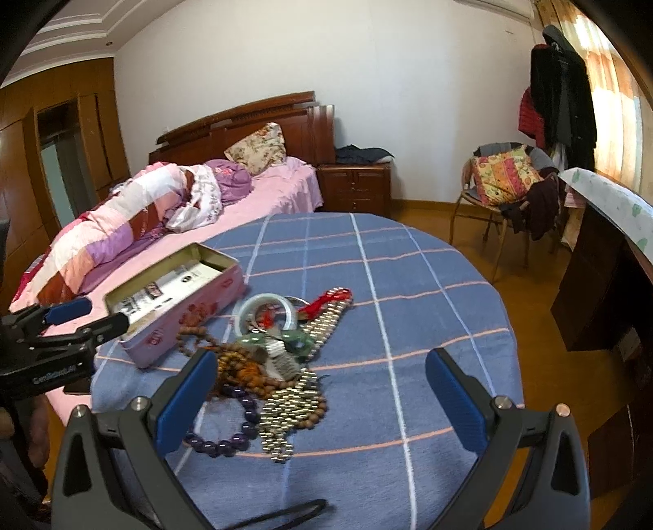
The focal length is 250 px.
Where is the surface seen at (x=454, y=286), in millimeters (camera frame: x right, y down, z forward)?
(180, 10, 298)

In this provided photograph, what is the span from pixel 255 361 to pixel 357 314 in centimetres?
13.0

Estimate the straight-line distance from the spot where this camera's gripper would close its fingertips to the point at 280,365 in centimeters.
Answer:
10.3

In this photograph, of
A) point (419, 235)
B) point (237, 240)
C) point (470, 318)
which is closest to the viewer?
point (470, 318)

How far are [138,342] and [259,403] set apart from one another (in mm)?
158

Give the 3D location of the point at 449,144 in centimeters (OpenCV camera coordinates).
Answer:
(108.0, -110.7, 164.0)

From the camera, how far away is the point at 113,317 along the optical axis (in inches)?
5.73

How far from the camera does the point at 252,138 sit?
1.648 meters

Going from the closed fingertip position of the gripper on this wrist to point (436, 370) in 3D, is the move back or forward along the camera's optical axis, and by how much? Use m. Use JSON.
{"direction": "back", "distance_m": 0.035}

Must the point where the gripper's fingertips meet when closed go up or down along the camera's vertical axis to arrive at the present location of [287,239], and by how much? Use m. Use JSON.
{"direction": "up", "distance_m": 0.109}

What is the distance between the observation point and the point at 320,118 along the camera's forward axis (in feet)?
5.214

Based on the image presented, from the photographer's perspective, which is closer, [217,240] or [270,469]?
[270,469]

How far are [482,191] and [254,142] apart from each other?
1.572m

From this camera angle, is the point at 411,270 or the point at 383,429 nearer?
the point at 383,429

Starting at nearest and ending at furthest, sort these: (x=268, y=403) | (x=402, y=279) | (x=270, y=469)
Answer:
1. (x=270, y=469)
2. (x=268, y=403)
3. (x=402, y=279)

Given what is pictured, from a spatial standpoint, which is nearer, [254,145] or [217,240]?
[217,240]

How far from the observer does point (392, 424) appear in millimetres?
172

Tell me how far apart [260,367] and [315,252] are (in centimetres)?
23.0

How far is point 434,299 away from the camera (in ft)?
0.936

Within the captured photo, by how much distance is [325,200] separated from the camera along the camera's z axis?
178.9 cm

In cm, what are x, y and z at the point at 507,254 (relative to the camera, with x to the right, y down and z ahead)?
(127.5, -16.3, 133.1)

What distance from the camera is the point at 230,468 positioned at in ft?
0.503

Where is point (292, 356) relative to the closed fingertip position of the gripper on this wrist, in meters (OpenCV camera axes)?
(-0.026, 0.036, 0.096)

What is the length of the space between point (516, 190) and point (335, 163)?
1.265m

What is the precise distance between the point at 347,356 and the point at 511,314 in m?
1.164

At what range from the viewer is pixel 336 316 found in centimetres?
28.3

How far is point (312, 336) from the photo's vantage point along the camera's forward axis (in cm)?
26.0
